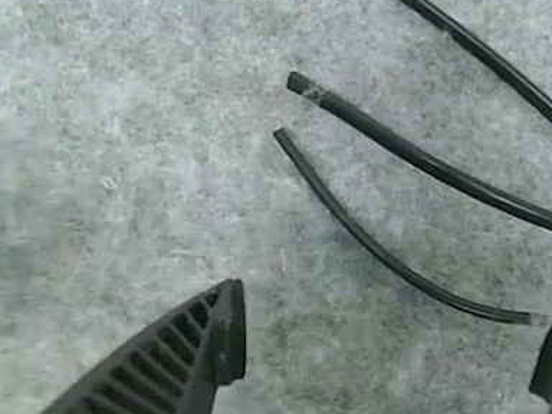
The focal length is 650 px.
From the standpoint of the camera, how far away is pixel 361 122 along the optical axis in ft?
0.616

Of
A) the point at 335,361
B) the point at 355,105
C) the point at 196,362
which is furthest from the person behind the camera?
the point at 355,105

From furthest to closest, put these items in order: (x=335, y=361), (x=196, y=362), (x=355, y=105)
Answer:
(x=355, y=105), (x=335, y=361), (x=196, y=362)

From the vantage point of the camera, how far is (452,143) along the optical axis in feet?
0.626

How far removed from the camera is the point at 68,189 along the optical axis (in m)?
0.176

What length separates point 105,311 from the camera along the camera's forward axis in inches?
6.61

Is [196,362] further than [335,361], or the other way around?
[335,361]

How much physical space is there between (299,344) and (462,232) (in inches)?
2.23

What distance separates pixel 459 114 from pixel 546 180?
0.106 feet

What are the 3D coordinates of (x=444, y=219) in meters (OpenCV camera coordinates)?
(0.048, 0.004, 0.184)

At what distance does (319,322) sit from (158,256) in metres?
0.046

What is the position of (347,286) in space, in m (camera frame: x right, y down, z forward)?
(0.019, 0.022, 0.175)

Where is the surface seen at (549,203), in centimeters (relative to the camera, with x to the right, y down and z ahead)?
(8.1, -0.1, 18.8)

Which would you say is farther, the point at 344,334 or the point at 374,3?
the point at 374,3

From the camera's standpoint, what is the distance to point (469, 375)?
6.74 inches

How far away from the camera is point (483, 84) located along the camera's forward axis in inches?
7.77

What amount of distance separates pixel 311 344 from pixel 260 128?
0.062 meters

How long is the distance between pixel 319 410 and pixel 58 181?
92 millimetres

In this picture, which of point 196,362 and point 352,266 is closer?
point 196,362

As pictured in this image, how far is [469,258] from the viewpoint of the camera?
0.181 metres

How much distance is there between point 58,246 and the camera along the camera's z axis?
172 millimetres

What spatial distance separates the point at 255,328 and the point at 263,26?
0.090 meters

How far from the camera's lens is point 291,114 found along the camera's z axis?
18.9 cm
